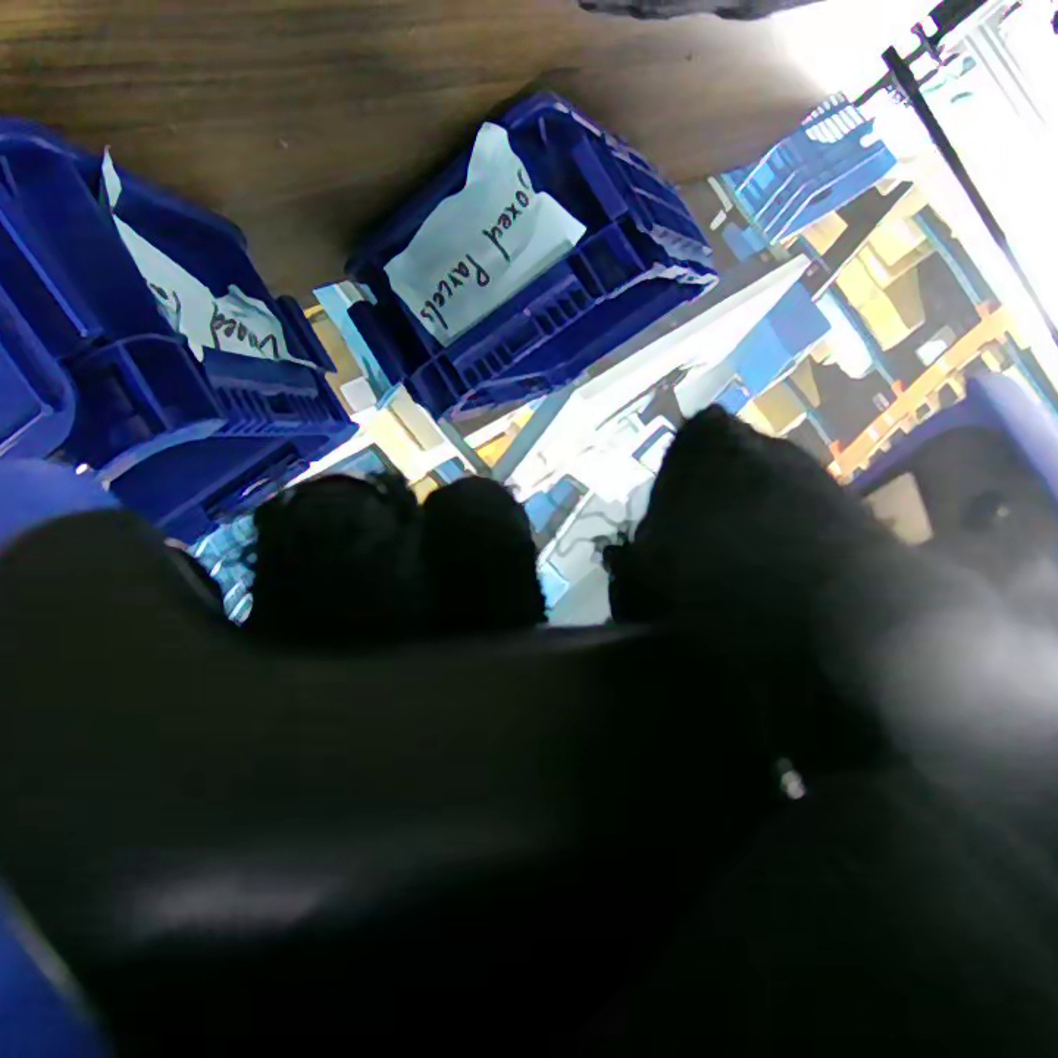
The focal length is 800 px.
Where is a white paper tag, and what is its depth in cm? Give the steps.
Position in the image: (495, 232)
Edge pixels: (398, 294), (532, 184)
Size in the image = √((532 - 398)² + (294 - 184)²) = 173 px
True size ≈ 12.3 cm
Distance from the camera = focal length · true size / size in the image = 800 · 12.3 / 173 = 56.9 cm
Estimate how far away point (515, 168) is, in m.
0.517
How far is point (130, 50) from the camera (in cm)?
31.3
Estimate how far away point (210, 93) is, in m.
0.362
